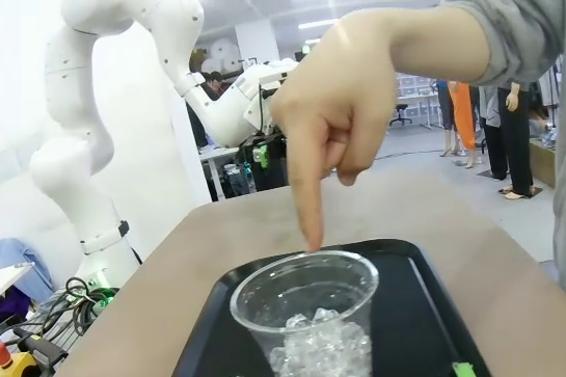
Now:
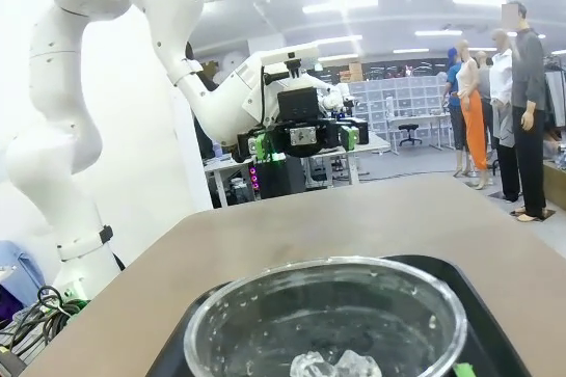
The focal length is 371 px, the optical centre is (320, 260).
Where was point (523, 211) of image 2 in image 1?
[511, 189]
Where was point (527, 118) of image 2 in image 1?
[511, 100]
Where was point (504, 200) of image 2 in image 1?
[492, 179]
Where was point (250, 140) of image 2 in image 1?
[255, 151]
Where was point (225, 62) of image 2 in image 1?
[213, 49]
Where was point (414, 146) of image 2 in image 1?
[404, 126]
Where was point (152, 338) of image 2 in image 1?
[183, 313]
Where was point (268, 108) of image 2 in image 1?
[266, 118]
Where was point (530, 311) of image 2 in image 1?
[475, 281]
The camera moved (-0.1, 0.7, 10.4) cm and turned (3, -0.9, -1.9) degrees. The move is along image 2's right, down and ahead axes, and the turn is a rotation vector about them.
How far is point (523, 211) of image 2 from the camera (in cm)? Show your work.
Match in image 1: (511, 189)
Lens distortion: too large to triangulate
Estimated depth ≈ 293.0 cm
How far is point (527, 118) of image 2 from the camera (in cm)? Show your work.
Match in image 1: (511, 100)
Lens distortion: too large to triangulate
Estimated depth ≈ 236.3 cm
